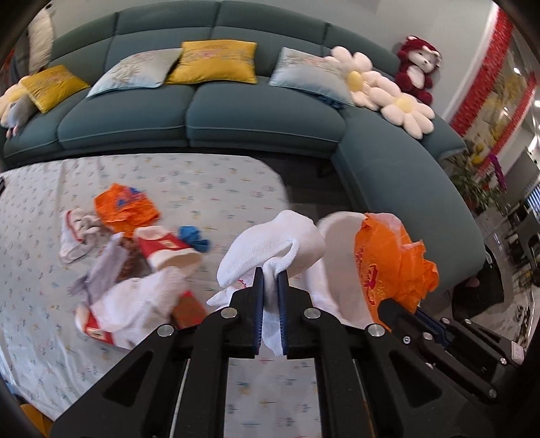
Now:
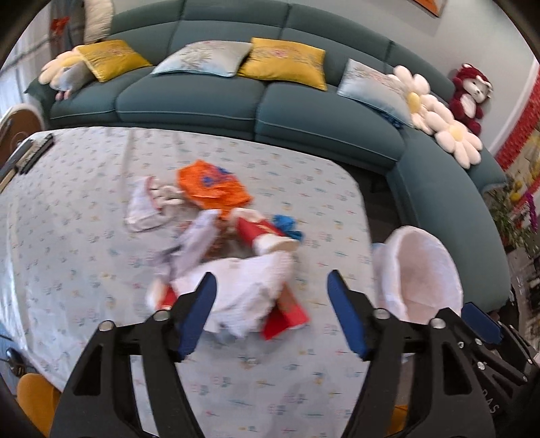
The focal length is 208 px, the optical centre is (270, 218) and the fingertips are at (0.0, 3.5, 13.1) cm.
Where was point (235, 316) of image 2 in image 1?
[137, 333]
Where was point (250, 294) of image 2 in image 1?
[143, 313]
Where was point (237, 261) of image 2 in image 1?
[137, 281]
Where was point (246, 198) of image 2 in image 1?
[154, 214]
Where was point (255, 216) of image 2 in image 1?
[159, 232]
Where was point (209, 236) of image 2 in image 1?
[119, 259]
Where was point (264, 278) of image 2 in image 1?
[153, 297]
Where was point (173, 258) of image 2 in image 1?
[87, 285]
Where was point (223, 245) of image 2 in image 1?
[133, 265]
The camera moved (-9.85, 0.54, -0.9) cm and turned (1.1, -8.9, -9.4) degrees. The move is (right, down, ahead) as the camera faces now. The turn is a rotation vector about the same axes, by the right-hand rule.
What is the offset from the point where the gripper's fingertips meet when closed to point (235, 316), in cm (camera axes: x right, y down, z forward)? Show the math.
In image 1: (137, 333)
Lens distortion: too large to triangulate
Estimated depth: about 18.8 cm
Right of the camera: about -3.5 cm
Down from the camera: about 9.7 cm
From the fingertips = (right, down, depth) - fingertips = (-3.5, 9.7, 18.8) - (0.0, 3.5, 13.1) = (-3.5, 6.2, 5.7) cm
Between the fingers? no
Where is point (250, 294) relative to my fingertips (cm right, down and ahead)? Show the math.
In image 1: (143, 313)
Lens distortion: too large to triangulate
Estimated depth: about 19.6 cm
Right of the camera: about -2.0 cm
Down from the camera: about 7.6 cm
From the fingertips = (right, down, depth) - fingertips = (-2.0, 7.6, 19.6) - (0.0, 3.5, 13.1) = (-2.0, 4.1, 6.5) cm
Between the fingers? no
